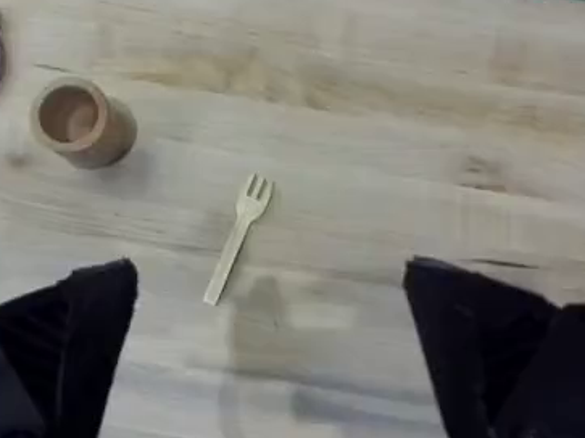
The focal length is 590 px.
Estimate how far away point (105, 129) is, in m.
0.436
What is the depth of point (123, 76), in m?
0.496
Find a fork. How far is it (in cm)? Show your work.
Location: (239, 237)
Edge pixels: (220, 299), (262, 176)
Size in the image = √((262 - 220)² + (299 - 176)²) = 130 px
Physical size ≈ 10.6 cm
Distance from the camera = focal length · physical size / size in the image = 590 · 10.6 / 130 = 48.1 cm
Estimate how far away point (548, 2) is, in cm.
50.0
